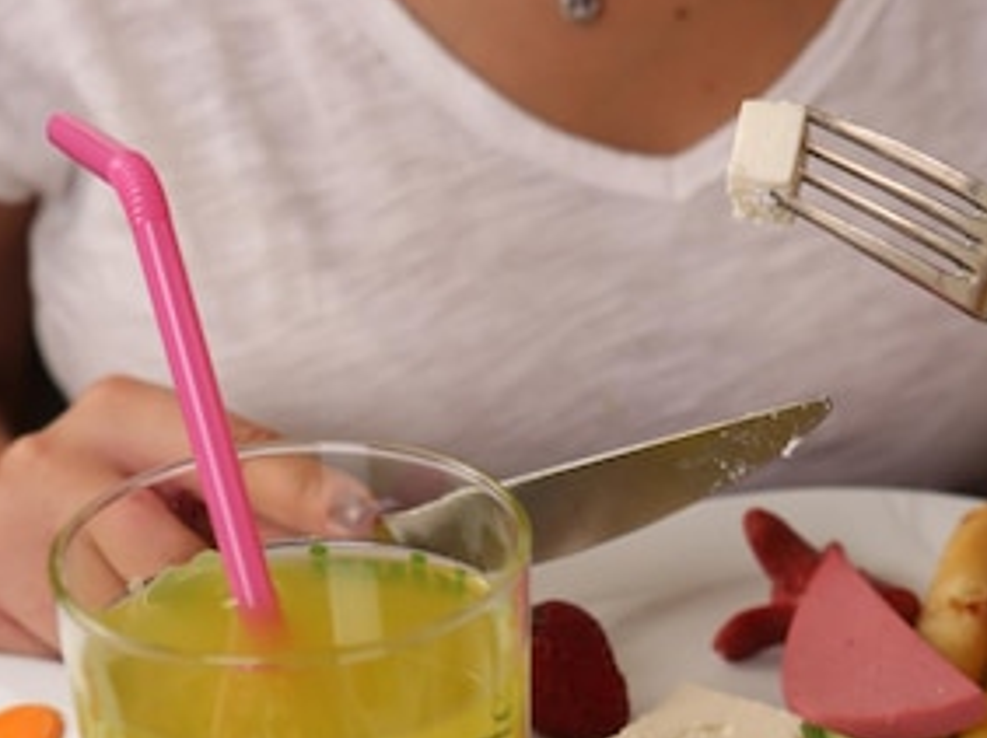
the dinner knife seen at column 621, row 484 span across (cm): 1.6
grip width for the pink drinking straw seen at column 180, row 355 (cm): 0.6
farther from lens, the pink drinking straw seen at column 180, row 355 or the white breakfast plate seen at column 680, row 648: white breakfast plate
